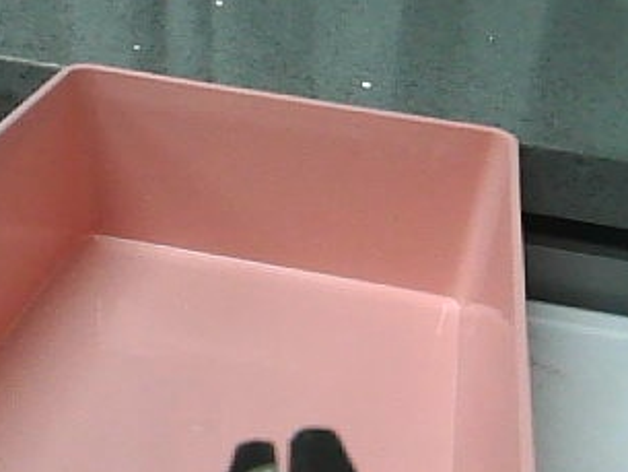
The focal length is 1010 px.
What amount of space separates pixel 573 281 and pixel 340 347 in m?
0.15

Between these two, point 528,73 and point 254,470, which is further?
point 528,73

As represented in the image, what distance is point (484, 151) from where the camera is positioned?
1.712 feet

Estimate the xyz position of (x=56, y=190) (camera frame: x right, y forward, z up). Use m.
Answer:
(-0.134, 0.523, 0.024)

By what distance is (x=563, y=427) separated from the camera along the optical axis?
0.48 meters

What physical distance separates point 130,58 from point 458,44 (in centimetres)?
23.2

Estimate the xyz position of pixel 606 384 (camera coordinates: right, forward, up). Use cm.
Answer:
(14.8, 52.1, -7.5)

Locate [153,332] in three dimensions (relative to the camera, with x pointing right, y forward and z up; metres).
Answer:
(-0.079, 0.499, -0.048)

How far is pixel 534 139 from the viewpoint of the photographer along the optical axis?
55.0 centimetres

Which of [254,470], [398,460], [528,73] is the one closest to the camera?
[254,470]

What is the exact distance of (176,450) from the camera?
0.43 meters

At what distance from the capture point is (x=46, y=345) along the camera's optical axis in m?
0.48

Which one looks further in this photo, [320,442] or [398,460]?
[398,460]

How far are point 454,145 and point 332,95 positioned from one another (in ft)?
0.28

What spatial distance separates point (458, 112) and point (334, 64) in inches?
3.55

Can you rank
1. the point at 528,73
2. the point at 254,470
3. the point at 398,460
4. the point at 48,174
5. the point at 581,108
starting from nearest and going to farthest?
1. the point at 254,470
2. the point at 398,460
3. the point at 48,174
4. the point at 581,108
5. the point at 528,73

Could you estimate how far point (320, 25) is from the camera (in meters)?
0.69

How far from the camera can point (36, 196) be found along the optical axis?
1.633 ft

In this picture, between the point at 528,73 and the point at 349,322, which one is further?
the point at 528,73

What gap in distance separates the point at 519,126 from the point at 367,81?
3.74 inches

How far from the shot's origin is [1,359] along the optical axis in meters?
0.46

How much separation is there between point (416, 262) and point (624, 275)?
0.12 m

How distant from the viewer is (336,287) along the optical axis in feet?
1.84
